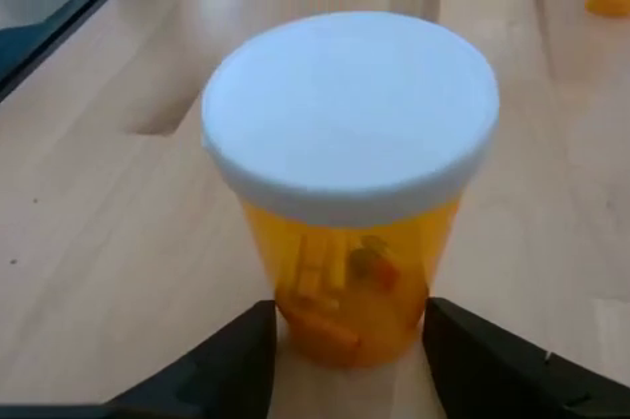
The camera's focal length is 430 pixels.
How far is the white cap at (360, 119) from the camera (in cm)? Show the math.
Real span ≈ 3.9 cm
Endpoints: (203, 119), (497, 119)
Span in pixels = 497 - 203 = 294 px
Distance from the camera = focal length * real span / span in pixels = 430 * 3.9 / 294 = 5.7 cm
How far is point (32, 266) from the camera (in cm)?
12.6
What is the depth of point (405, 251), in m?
0.063
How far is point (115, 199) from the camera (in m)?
0.139
